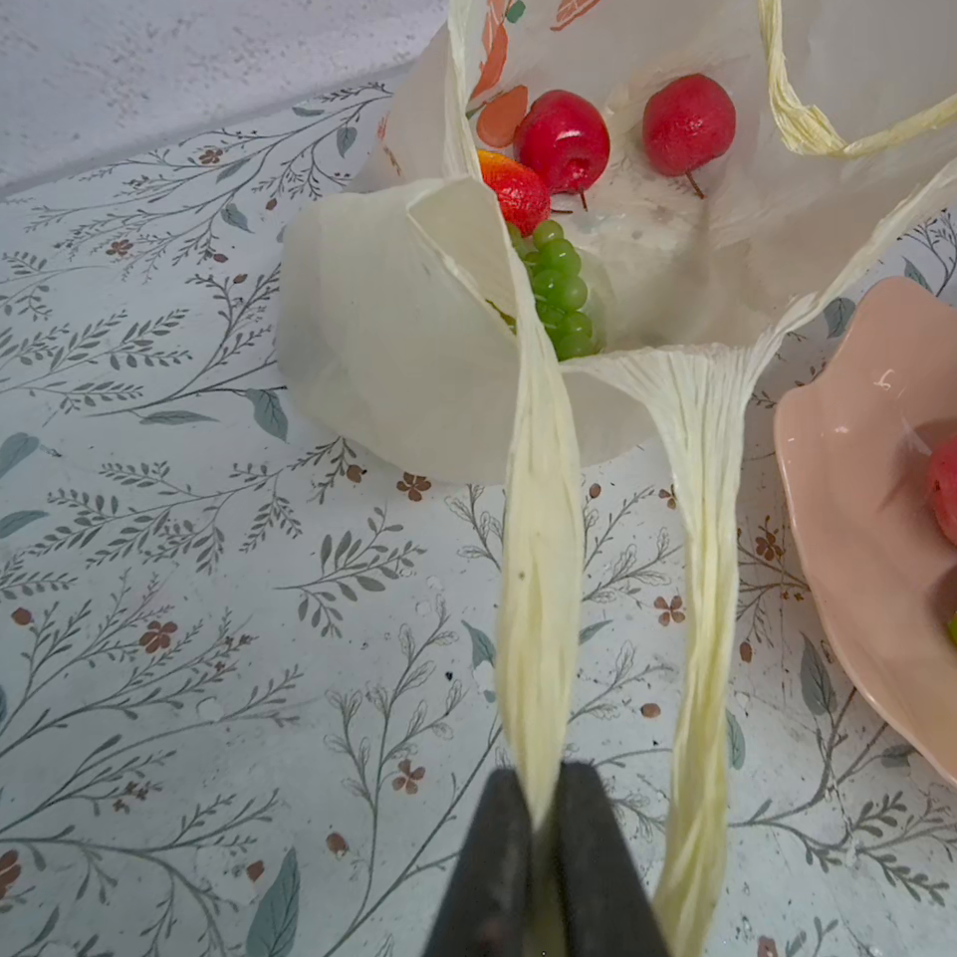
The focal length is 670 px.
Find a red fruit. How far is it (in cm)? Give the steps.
Location: (562, 135)
Endpoints: (530, 108), (599, 176)
Apparent span = √((599 - 530)² + (176 - 108)²) = 97 px
Real span ≈ 5.6 cm
Depth = focal length · real span / apparent span = 670 · 5.6 / 97 = 38.7 cm
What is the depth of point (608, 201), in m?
0.432
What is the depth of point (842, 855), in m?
0.250
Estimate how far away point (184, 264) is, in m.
0.405
